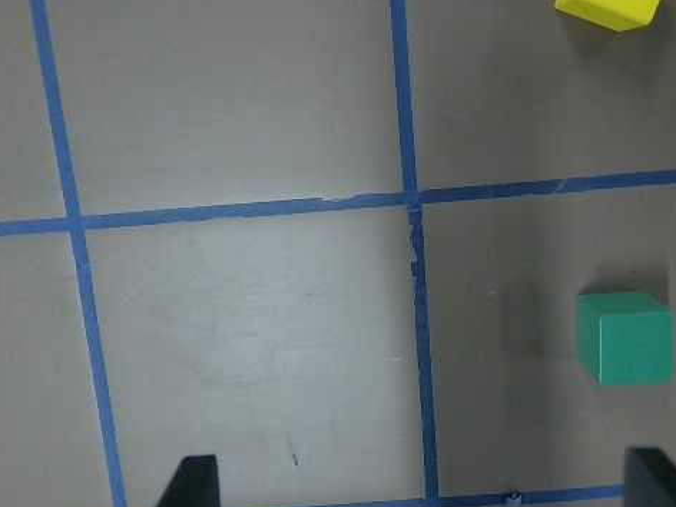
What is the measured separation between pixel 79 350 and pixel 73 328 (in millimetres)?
17

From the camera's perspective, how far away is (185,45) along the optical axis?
0.449 meters

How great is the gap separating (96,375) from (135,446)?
62mm

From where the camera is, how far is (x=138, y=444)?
51.9cm

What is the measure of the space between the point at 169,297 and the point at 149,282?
18 millimetres

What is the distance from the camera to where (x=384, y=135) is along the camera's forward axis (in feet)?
1.499

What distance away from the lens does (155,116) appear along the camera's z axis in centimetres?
46.1

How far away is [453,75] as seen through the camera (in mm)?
445

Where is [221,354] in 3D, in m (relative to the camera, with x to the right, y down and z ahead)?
(-0.086, 0.075, 0.499)

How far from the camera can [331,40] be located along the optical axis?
444 millimetres

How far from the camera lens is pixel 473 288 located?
47.9cm

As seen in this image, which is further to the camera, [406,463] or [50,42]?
[406,463]

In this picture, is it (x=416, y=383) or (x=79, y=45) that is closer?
(x=79, y=45)

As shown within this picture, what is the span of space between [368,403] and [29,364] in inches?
10.02

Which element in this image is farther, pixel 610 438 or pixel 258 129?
pixel 610 438

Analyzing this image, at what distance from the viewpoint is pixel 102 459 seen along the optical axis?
1.717ft

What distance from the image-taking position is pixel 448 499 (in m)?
0.519

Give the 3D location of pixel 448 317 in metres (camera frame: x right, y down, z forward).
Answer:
(0.081, 0.047, 0.485)

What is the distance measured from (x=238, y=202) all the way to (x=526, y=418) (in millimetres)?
268

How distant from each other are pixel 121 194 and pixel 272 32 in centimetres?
15.6

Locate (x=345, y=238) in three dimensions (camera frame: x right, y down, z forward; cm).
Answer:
(0.6, -1.1, 47.5)
